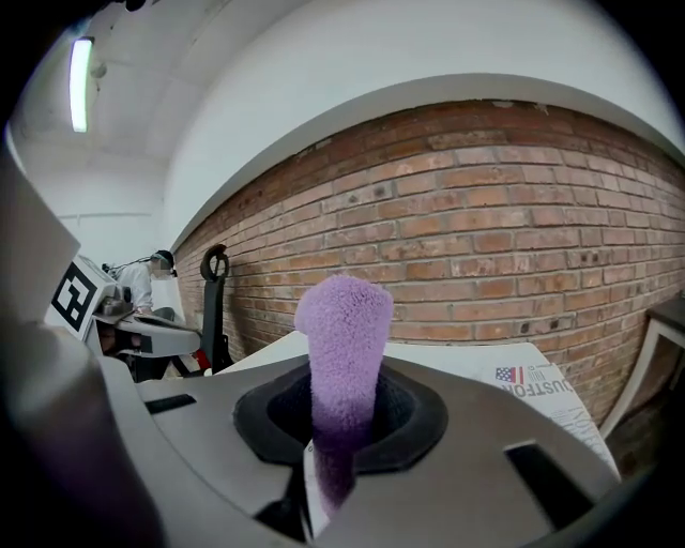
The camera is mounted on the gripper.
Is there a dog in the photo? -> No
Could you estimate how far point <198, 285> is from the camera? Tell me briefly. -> Depth: 1240 millimeters.
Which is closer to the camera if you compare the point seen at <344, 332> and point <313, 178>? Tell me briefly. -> I'd say the point seen at <344, 332>.
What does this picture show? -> A fisheye view from a gripper shows a fuzzy purple object held in front of a white surface and a brick wall, with a person in the background at left.
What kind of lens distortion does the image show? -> Wide-angle fisheye distortion
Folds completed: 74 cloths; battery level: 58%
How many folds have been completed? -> 74 cloths
